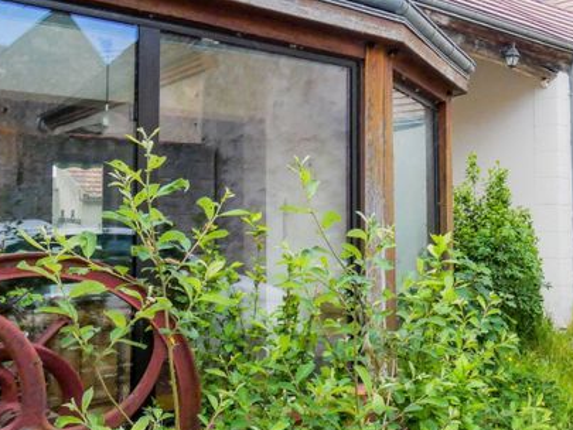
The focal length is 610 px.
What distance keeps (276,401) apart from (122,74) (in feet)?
4.49

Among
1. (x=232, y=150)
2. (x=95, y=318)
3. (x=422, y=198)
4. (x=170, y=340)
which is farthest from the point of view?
(x=422, y=198)

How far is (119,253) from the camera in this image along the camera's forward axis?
7.94 feet

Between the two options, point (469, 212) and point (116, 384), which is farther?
point (469, 212)

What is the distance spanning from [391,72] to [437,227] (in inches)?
51.6

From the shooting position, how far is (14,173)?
225cm

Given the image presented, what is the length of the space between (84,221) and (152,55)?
701mm

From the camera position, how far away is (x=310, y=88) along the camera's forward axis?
3034mm

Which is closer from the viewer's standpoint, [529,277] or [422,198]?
[422,198]

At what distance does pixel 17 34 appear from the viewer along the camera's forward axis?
2.23m

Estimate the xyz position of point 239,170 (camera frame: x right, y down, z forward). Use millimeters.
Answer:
(-214, -210, 2874)

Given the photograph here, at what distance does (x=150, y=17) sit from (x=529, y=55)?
17.9 feet

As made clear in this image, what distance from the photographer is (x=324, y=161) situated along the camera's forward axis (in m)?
3.17

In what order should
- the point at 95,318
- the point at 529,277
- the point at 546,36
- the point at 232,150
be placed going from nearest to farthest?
the point at 95,318 → the point at 232,150 → the point at 529,277 → the point at 546,36

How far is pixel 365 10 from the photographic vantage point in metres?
2.87

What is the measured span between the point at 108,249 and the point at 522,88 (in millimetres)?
6027

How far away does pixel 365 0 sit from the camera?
283 centimetres

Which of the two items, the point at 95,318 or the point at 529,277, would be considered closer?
the point at 95,318

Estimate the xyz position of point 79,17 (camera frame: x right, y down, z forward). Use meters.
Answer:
(-0.78, -0.75, 2.34)

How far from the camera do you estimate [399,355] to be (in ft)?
8.15

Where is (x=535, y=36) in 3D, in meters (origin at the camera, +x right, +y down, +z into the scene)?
(2.70, -1.94, 6.41)

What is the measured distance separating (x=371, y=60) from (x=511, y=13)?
16.7 ft

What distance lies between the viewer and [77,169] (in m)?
2.35
